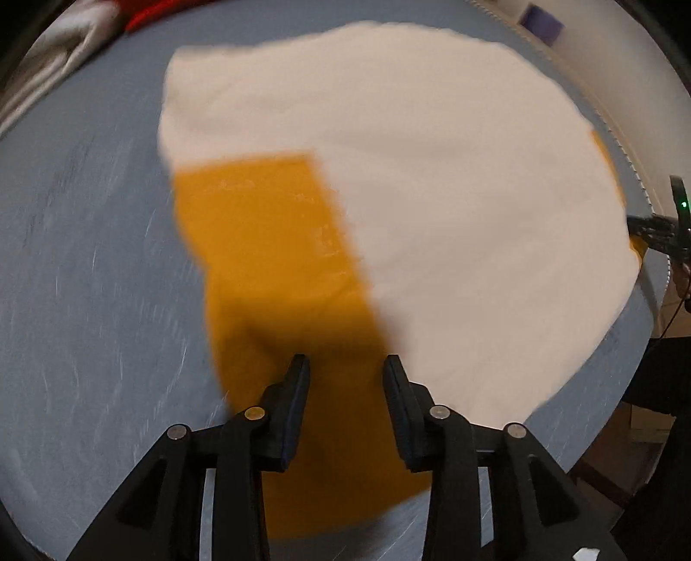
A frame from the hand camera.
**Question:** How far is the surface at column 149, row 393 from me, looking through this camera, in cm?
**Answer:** 12.5 centimetres.

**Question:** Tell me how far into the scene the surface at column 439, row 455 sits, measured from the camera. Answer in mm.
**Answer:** 64 millimetres.

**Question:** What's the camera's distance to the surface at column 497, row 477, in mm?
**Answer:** 57 millimetres.

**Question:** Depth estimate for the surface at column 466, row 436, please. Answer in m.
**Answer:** 0.065 metres.

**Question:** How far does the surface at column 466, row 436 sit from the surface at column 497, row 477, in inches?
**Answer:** 0.8 inches.

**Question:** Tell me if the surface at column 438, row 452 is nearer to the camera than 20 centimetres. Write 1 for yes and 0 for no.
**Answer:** 1

